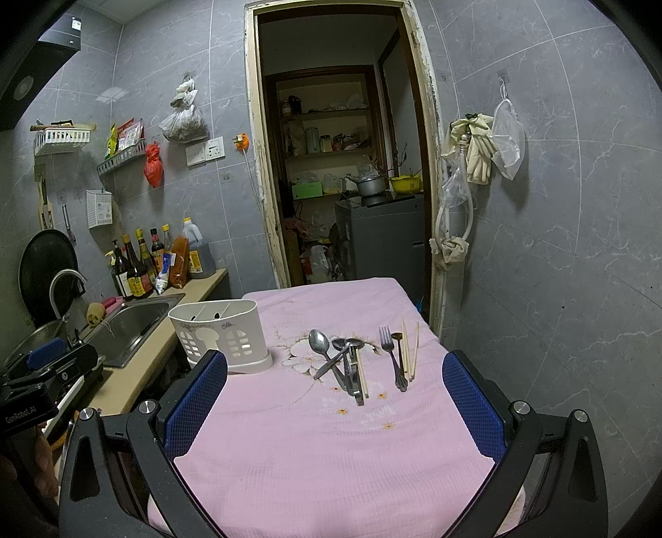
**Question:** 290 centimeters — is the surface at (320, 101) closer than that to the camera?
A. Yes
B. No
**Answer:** A.

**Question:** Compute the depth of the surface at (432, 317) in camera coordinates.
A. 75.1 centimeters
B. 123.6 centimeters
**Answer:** B.

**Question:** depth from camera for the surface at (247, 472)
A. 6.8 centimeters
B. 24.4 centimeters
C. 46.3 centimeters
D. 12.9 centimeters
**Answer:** B.

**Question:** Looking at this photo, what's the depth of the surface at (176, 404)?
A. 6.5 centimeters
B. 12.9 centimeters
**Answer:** A.

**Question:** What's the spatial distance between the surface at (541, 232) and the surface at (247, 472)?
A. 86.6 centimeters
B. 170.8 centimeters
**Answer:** A.

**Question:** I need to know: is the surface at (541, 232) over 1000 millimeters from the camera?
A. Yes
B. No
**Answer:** B.

